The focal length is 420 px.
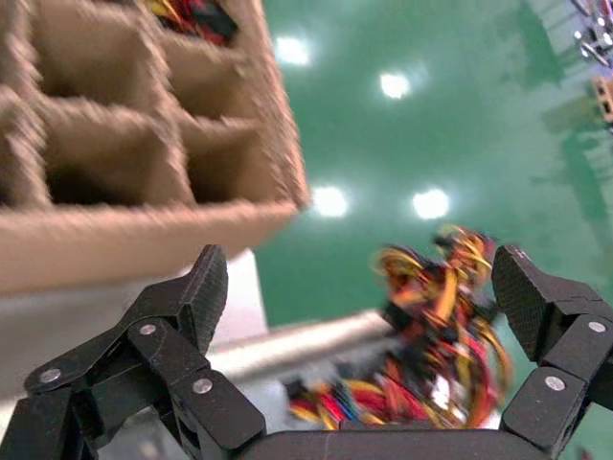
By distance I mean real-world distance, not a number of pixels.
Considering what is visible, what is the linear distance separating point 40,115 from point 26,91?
0.017m

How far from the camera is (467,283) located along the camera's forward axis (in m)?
0.357

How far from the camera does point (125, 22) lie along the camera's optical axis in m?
0.338

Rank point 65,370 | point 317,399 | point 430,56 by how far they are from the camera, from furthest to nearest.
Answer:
point 430,56 → point 317,399 → point 65,370

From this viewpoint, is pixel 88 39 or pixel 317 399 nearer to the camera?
pixel 317 399

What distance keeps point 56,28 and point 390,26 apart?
77.30 inches

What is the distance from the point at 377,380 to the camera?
28.0cm

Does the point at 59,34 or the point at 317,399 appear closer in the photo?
the point at 317,399

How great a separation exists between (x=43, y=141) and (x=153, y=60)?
0.102 m

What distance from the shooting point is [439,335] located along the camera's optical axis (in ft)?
0.987

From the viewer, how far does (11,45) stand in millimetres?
290

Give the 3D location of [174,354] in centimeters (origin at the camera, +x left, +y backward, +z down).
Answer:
(2.8, -9.2, 2.7)

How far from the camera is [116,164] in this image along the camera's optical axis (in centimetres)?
37.3

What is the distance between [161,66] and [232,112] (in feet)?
0.309

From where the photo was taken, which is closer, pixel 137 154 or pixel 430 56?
pixel 137 154

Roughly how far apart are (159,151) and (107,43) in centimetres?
10.3

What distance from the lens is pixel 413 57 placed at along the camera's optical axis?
6.710ft

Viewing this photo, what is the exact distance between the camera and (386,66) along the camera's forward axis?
1.896 metres

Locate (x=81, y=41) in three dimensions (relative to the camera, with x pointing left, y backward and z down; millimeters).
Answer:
(181, -347, -152)

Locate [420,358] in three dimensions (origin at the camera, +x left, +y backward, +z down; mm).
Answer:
(-81, -290, 91)

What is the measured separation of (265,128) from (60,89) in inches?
7.46

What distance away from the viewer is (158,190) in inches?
14.16

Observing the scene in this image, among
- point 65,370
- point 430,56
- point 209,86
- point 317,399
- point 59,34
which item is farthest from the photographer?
point 430,56
